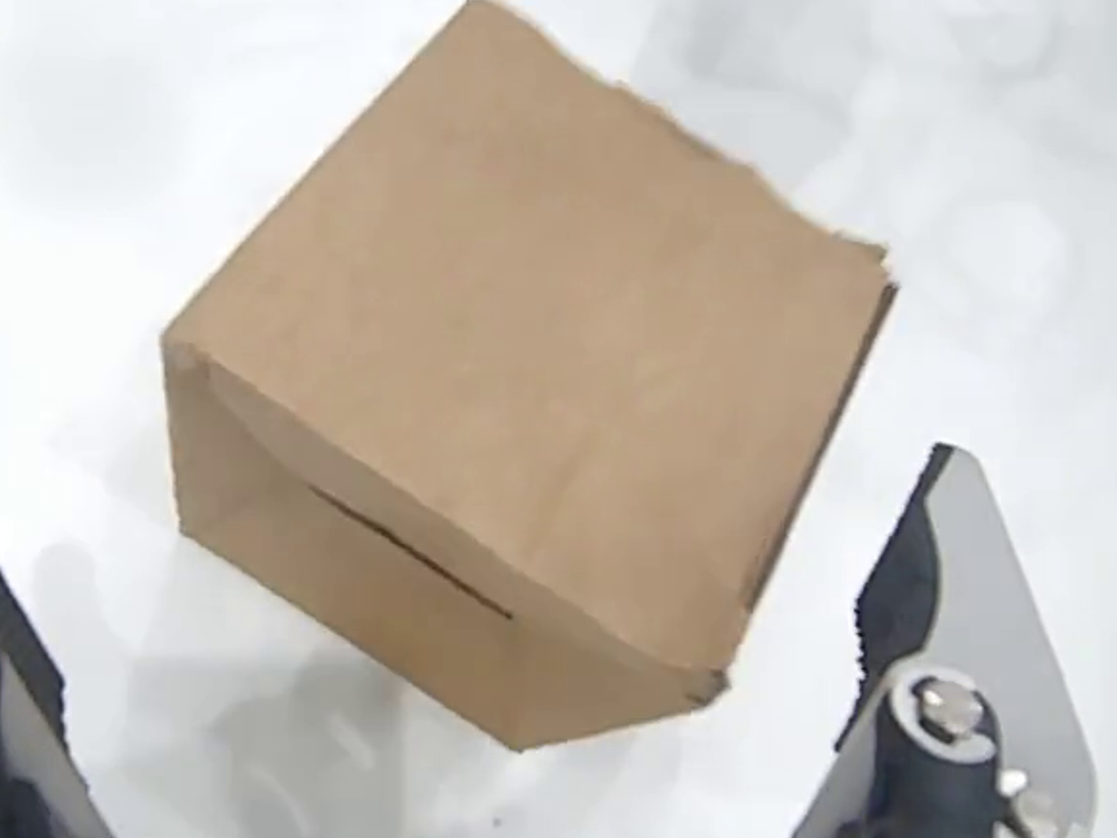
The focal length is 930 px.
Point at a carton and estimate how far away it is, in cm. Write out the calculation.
Location: (521, 378)
Edges: (262, 219), (779, 553)
Span in pixels = √((779 − 262)² + (553 − 219)²) = 616 px
Real span ≈ 7.8 cm
Depth = focal length × real span ÷ span in pixels = 930 × 7.8 ÷ 616 = 11.8 cm
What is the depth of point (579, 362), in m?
0.120
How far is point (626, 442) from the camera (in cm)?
11.7
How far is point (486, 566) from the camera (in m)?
0.112
